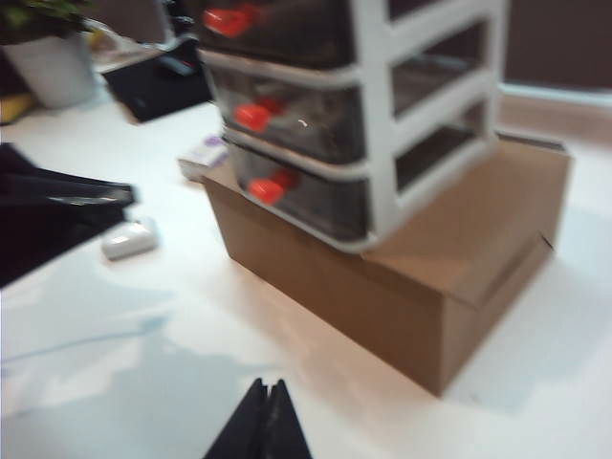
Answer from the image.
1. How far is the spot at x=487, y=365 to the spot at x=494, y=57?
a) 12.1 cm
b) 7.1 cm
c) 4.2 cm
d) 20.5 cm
d
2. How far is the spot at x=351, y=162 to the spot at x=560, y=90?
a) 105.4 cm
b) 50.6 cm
b
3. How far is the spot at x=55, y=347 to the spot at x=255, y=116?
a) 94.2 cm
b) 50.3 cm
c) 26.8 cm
c
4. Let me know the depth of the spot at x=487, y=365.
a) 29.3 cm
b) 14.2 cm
a
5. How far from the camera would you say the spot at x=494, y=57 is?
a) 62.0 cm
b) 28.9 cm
b
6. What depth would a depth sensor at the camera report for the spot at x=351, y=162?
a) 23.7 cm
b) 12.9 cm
a
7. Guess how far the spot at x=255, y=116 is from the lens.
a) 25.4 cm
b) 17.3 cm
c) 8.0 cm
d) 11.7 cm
a
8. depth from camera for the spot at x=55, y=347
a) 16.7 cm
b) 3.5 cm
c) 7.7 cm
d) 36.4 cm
d
